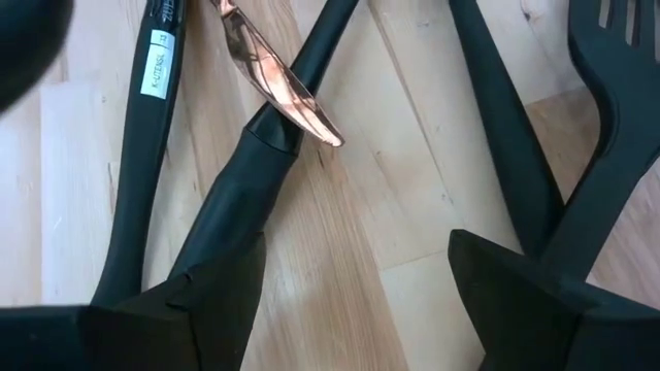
| depth of the black handle at pixel column 249, row 191 | 15.2 centimeters. |
| farther from lens, pixel column 475, row 93 or pixel column 495, row 331 | Pixel column 475, row 93. |
| camera range to the copper-coloured knife at pixel column 273, row 76 | 15.7 centimeters. |
| farther from lens, pixel column 441, row 135 or pixel column 480, row 345 | Pixel column 441, row 135. |
